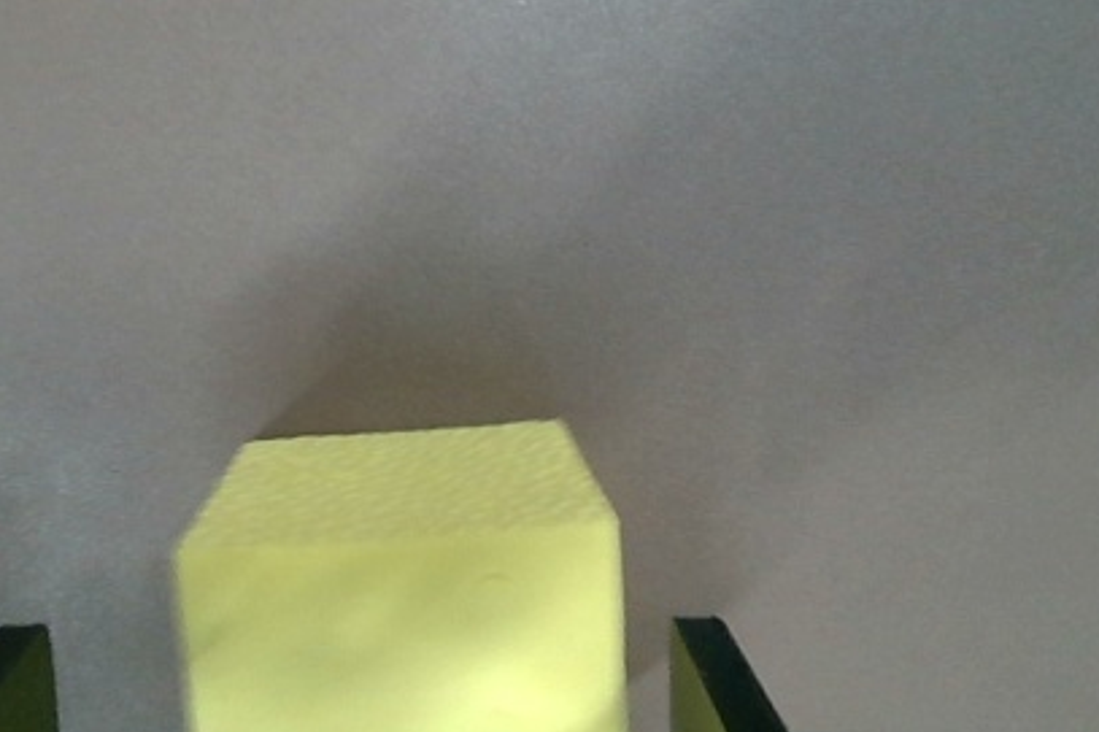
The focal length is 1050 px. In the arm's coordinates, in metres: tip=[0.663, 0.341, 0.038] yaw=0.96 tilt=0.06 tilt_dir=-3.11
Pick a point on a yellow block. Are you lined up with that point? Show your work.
Yellow block: at (406, 614)
Going straight down, the gripper lands at: (364, 641)
Gap right in the picture ≈ 0.007 m
Gap up in the picture ≈ 0.012 m
Picture right, in the arm's axes = (cos(yaw), sin(yaw)) = (cos(0.96), sin(0.96)) = (0.574, 0.819)
Picture up, in the arm's axes = (-sin(yaw), cos(yaw)) = (-0.819, 0.574)
Move = gap right × picture right + gap up × picture up = 0.007 × (0.574, 0.819) + 0.012 × (-0.819, 0.574) = (-0.006, 0.013) m
New position = tip + move = (0.663, 0.341) + (-0.006, 0.013) = (0.657, 0.354) m
Length of the move = √((-0.006)² + 0.013²) = 0.014 m
Lined up (within 0.02 m)? 0.014 < 0.02, so yes
